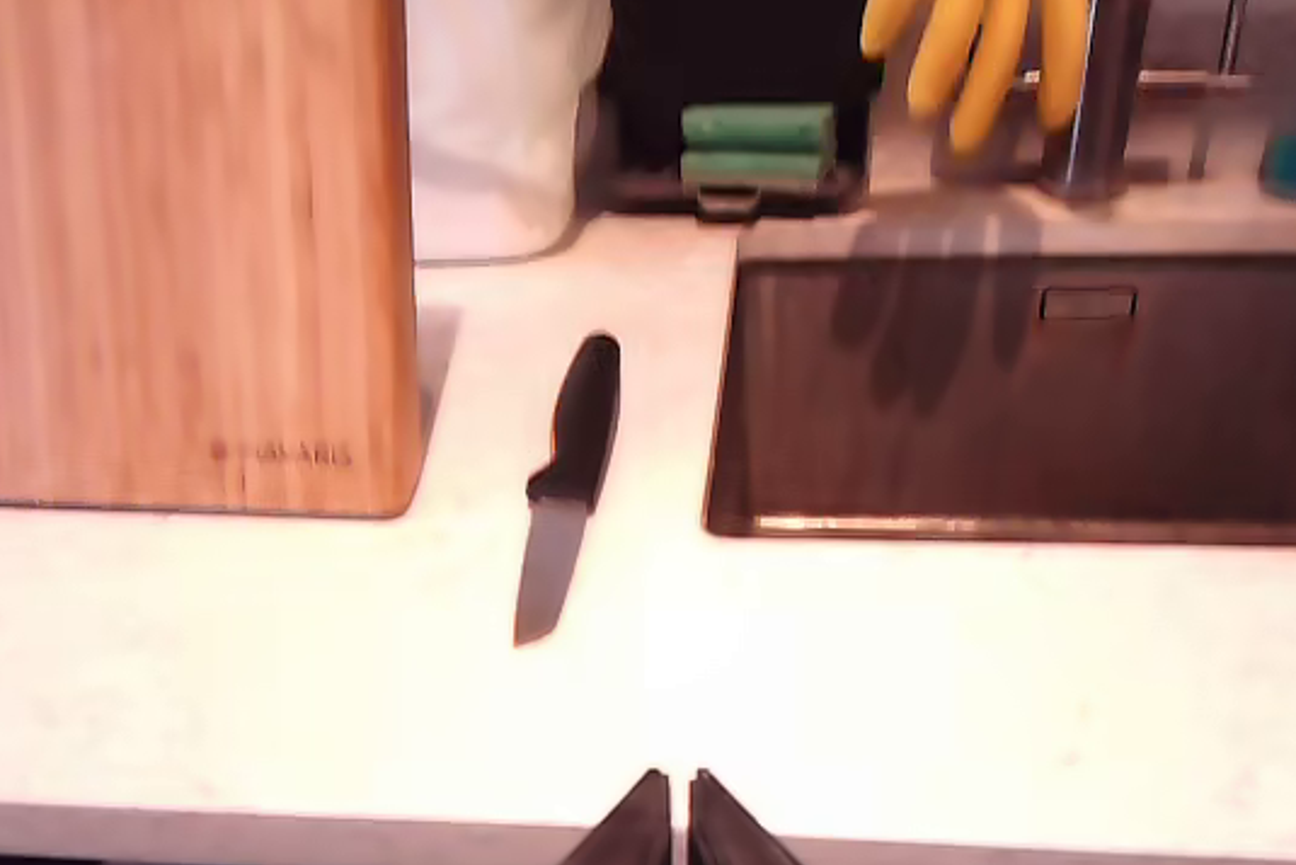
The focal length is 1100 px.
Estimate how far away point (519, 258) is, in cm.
63.4
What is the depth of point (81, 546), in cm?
36.4
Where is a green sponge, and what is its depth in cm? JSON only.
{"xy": [757, 141], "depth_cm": 68.0}
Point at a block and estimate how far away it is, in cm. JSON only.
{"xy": [134, 226], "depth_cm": 35.8}
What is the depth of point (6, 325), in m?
0.371
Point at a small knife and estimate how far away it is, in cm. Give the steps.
Location: (568, 485)
Edge pixels: (529, 477), (596, 500)
Apparent size = √((596 - 529)² + (500 - 477)²) = 71 px
True size ≈ 2.5 cm
Distance from the camera = focal length × true size / apparent size = 1100 × 2.5 / 71 = 38.7 cm
